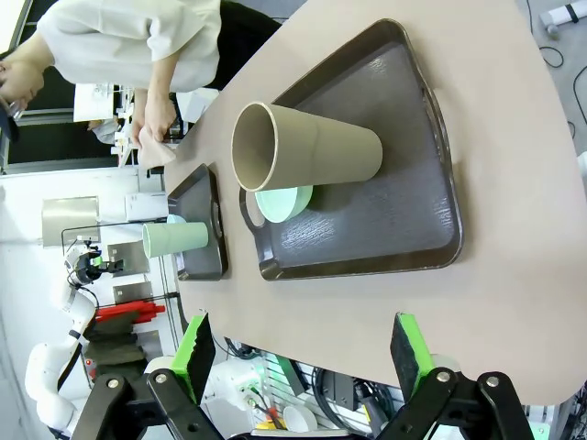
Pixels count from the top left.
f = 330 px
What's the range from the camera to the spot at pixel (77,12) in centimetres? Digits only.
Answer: 54.9
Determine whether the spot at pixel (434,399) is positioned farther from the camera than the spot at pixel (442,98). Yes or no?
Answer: no
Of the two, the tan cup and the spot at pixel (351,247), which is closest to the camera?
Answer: tan cup
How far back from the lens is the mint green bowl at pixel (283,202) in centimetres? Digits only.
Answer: 46.2
